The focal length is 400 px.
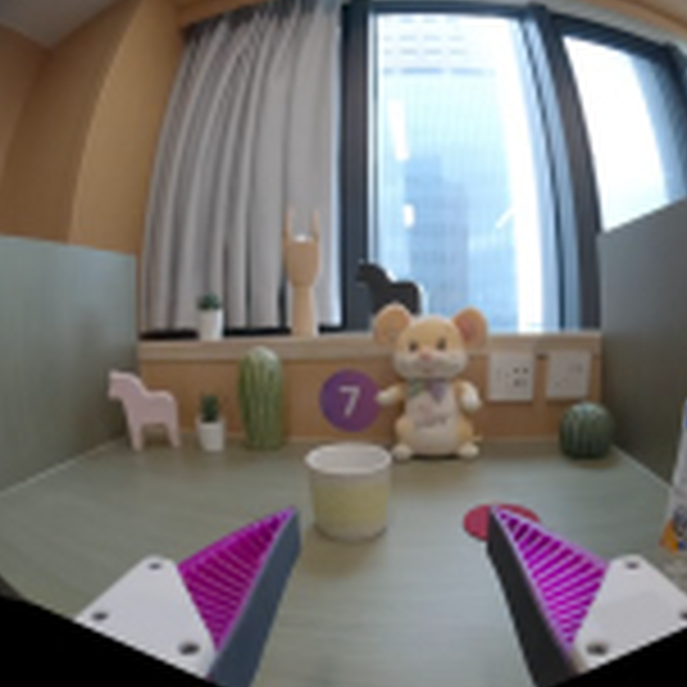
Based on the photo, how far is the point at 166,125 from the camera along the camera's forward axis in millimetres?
1168

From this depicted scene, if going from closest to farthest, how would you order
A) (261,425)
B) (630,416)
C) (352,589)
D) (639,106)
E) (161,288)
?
(352,589)
(630,416)
(261,425)
(161,288)
(639,106)

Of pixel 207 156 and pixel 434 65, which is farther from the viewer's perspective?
pixel 434 65

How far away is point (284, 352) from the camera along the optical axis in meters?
0.773

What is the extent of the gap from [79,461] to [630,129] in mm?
2141

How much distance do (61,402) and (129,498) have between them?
0.264m

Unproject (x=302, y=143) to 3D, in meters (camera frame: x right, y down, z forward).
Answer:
(-0.136, -0.602, 1.090)

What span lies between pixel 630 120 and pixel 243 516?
1.950 m

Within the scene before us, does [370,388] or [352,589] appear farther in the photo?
[370,388]

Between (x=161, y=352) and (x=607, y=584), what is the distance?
0.896 metres

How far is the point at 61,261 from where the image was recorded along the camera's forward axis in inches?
23.11

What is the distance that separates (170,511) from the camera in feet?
1.480

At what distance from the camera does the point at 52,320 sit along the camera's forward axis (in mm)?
571

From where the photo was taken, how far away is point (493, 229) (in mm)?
1317

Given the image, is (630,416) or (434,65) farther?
(434,65)

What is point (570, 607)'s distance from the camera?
0.070 m

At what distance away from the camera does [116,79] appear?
85.0cm

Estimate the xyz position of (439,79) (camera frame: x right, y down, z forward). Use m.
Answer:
(0.348, -1.067, 1.305)

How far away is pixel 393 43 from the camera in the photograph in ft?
4.322

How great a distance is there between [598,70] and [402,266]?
4.420 feet

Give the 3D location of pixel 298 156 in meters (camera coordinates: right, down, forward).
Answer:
(-0.146, -0.551, 1.085)

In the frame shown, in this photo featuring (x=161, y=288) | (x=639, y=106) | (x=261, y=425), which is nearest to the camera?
(x=261, y=425)

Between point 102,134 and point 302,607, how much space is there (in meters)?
1.237
